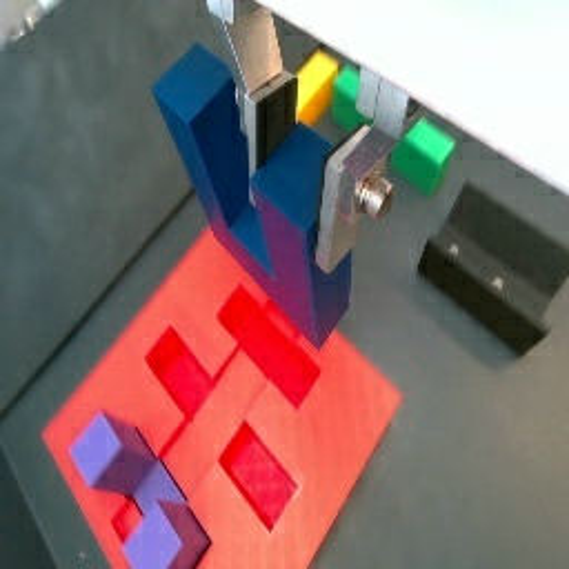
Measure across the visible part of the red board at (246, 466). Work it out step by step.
Physical size ≈ 23.2 cm
Edges: (108, 354), (325, 531)
Size in the image = √((325 − 108)² + (531 − 354)²) = 280 px
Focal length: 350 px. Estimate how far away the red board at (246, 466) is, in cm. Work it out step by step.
Distance from the camera = focal length × physical size ÷ size in the image = 350 × 23.2 ÷ 280 = 29.0 cm
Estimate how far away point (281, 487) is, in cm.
31.9
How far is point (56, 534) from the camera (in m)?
0.337
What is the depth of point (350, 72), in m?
0.446
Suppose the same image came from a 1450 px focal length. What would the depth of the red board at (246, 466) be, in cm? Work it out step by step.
Distance from the camera = focal length × physical size ÷ size in the image = 1450 × 23.2 ÷ 280 = 120.1 cm
